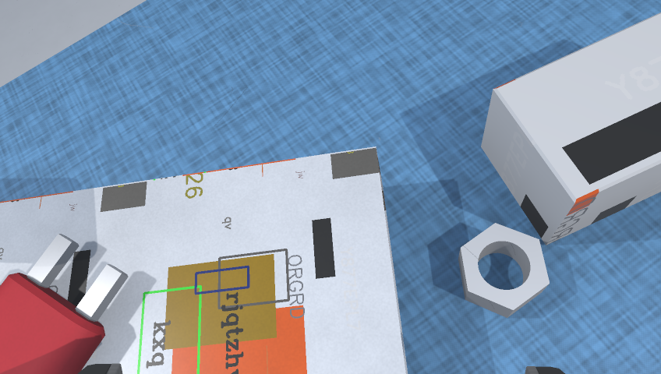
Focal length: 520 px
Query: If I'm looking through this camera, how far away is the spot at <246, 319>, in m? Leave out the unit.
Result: 0.156
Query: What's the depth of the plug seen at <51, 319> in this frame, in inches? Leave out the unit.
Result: 5.9
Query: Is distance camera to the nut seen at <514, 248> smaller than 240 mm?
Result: yes
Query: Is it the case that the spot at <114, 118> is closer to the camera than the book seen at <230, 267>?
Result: no
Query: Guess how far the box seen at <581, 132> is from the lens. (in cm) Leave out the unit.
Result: 15.6
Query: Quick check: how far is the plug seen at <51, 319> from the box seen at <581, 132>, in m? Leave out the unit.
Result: 0.165
